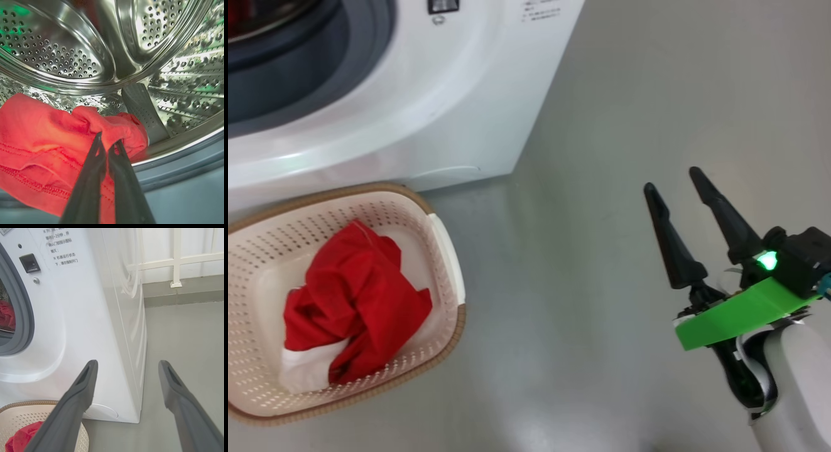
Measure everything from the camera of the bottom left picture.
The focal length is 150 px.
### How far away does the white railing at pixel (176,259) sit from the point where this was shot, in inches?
29.4

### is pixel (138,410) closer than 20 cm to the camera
No.

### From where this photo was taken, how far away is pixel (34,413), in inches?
17.4

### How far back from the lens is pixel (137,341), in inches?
14.5

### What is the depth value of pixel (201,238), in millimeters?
707

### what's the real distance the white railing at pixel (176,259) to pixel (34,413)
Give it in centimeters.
88.2

